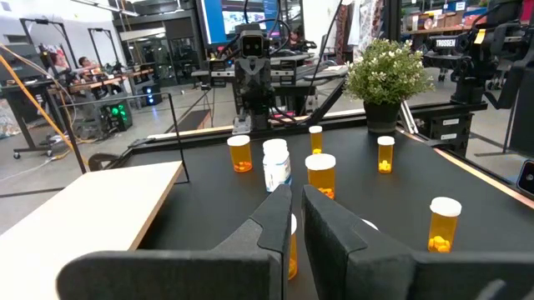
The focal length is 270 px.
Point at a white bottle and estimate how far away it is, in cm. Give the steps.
Location: (277, 163)
Endpoints: (264, 166), (290, 163)
Span in the image = sqrt((290 - 264)**2 + (166 - 163)**2) = 26 px
Actual span ~ 4.3 cm
Distance from the camera = focal length * actual span / span in the image = 270 * 4.3 / 26 = 44.7 cm
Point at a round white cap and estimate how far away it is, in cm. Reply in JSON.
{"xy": [445, 207], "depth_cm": 27.7}
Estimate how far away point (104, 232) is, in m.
0.337
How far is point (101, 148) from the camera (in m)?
3.715
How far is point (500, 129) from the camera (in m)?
2.721
